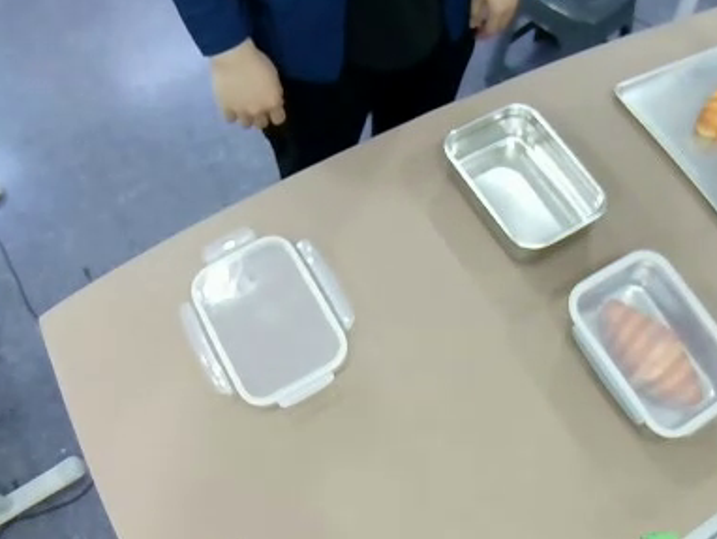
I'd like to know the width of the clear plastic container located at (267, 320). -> 7.0 in
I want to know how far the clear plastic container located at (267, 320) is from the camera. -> 28.9 in
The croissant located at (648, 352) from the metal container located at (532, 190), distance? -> 9.5 in
